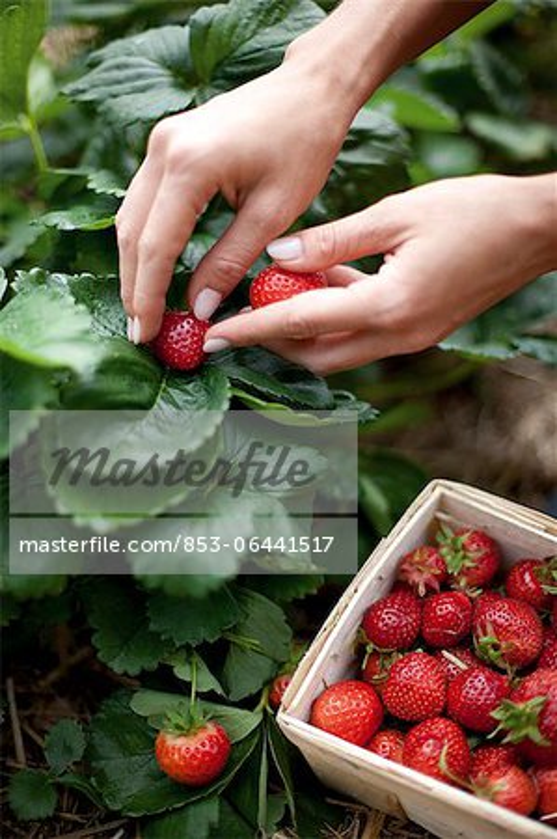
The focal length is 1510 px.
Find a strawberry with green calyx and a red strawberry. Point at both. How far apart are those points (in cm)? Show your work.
Strawberry with green calyx: pixel (192, 744), depth ≈ 60.7 cm
Red strawberry: pixel (282, 286), depth ≈ 58.9 cm
Difference in the image plane ≈ 18.6 cm
Depth difference = 60.7 - 58.9 = 1.8 cm
Total distance = √(difference in the image plane² + depth difference²) = √(18.6² + 1.8²) = 18.7 cm
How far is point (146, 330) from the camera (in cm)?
59.4
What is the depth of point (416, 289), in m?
0.563
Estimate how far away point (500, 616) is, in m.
0.614
